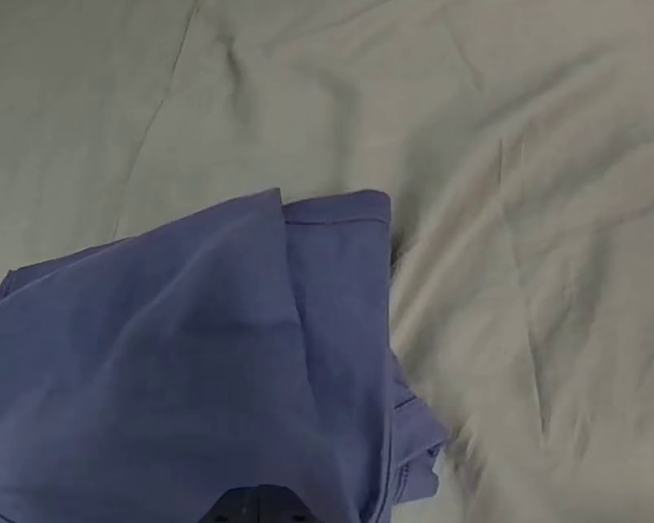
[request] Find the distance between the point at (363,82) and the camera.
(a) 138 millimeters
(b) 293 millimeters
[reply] b
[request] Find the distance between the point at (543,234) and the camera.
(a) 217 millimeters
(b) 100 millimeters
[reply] a
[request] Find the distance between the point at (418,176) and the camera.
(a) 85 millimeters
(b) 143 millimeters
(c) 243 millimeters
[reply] c
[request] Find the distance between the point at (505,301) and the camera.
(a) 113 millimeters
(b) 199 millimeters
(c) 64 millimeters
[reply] b
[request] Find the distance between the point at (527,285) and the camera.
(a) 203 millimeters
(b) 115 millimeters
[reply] a
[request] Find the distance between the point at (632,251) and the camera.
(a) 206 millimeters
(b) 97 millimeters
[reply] a
